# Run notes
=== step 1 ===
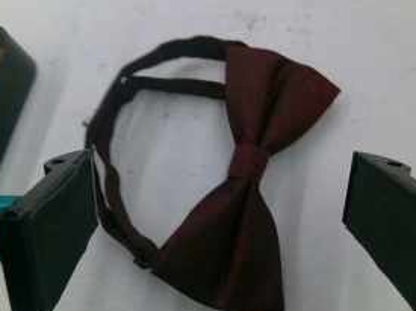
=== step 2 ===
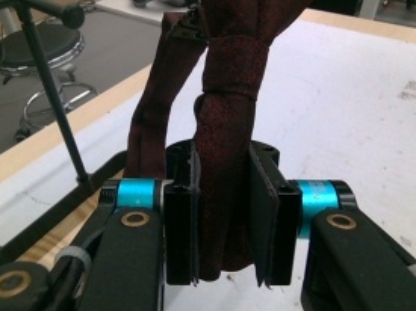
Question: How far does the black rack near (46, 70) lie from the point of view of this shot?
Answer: 8.2 in

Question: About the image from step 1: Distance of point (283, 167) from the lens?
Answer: 6.5 in

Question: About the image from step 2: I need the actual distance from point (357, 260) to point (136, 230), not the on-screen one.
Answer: 1.7 in

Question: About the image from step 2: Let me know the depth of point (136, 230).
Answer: 2.7 in

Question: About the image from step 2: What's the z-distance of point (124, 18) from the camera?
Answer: 92.2 in

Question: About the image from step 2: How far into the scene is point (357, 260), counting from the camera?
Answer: 2.4 in

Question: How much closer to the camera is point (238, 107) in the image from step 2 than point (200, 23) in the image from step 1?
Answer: 4.9 in

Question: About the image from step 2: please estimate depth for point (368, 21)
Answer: 24.3 in

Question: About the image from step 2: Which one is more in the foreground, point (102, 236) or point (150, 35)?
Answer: point (102, 236)

